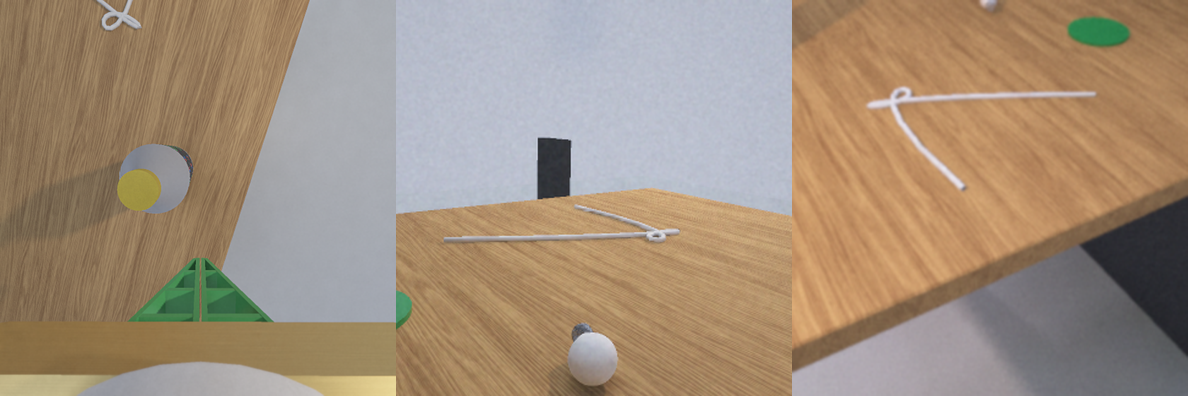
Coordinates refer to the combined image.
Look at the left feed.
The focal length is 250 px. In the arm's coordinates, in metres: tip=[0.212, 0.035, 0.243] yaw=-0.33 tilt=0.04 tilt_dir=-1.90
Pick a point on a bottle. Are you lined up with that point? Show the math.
Bottle: pixel (147, 185)
Spot straight below the gripper: (200, 196)
Offset right in the picture ~ -0.038 m
Offset up in the picture ~ 0.049 m
Picture right, in the arm's axes = (cos(yaw), sin(yaw)) = (cos(-0.33), sin(-0.33)) = (0.946, -0.324)
Picture up, in the arm's axes = (-sin(yaw), cos(yaw)) = (0.324, 0.946)
Move = offset right * picture right + offset up * picture up = -0.038 * (0.946, -0.324) + 0.049 * (0.324, 0.946) = (-0.020, 0.059) m
Target = tip + move = (0.212, 0.035) + (-0.020, 0.059) = (0.192, 0.094) m
Distance to move = sqrt((-0.020)**2 + 0.059**2) = 0.062 m
Lined up (within 0.02 m)? 0.062 >= 0.02, so no
